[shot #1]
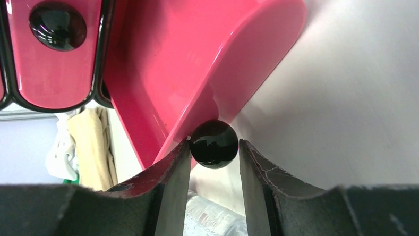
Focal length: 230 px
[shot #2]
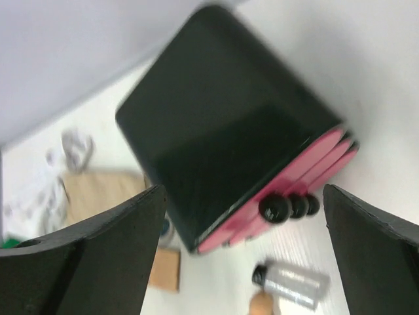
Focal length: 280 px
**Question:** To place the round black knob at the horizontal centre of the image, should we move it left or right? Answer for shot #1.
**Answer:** right

